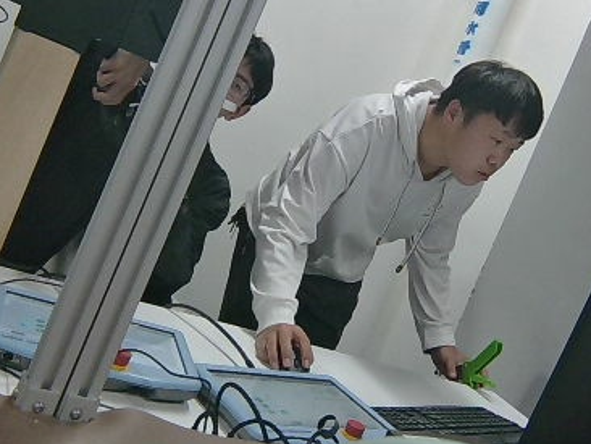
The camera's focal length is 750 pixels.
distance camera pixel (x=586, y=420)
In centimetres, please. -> 107.3
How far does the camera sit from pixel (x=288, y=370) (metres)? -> 1.269
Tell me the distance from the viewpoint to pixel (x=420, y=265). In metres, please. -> 1.809
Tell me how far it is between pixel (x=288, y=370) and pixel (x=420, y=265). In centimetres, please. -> 64.0
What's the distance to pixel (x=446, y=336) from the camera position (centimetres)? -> 179.0
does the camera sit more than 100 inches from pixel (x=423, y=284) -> No
